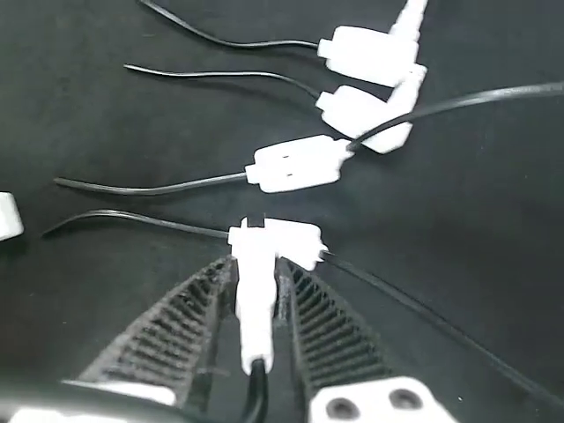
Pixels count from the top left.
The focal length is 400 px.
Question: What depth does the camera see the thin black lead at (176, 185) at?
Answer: 26.7 cm

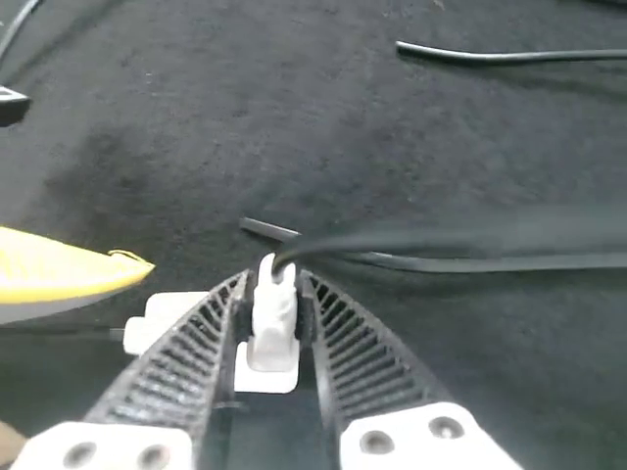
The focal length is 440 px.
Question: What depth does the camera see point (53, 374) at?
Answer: 16.9 cm

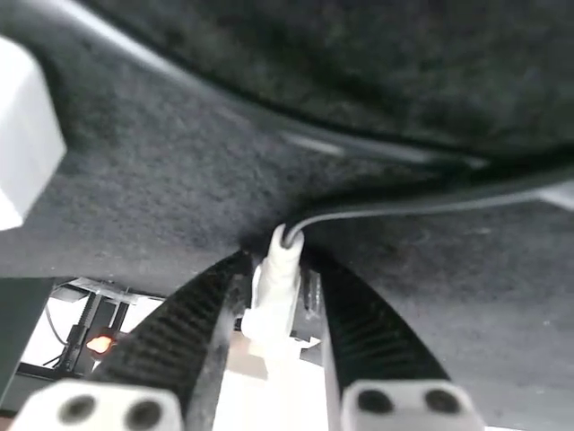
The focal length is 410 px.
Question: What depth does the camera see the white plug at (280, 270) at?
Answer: 10.9 cm

